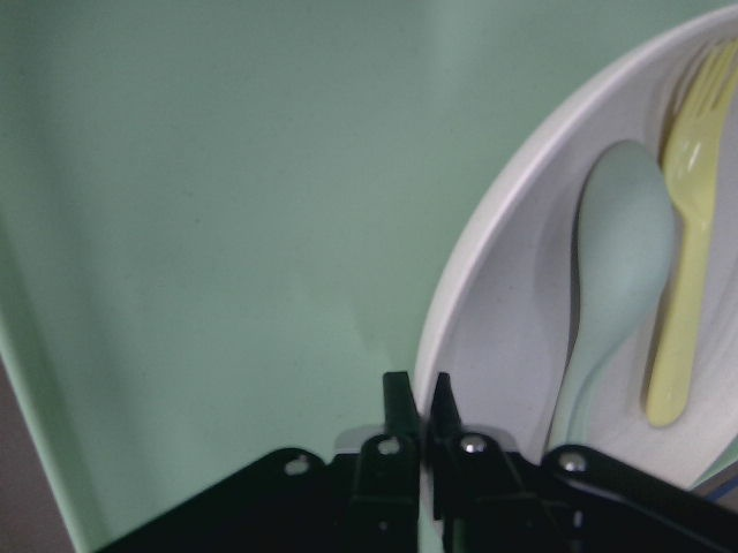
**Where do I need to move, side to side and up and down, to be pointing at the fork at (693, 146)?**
9.2 centimetres to the right and 7.6 centimetres up to line up with the fork.

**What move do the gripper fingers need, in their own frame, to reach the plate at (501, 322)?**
Move the gripper 2.9 centimetres to the right, 1.8 centimetres up and 2.6 centimetres forward.

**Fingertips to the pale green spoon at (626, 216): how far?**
9.1 centimetres in a straight line.

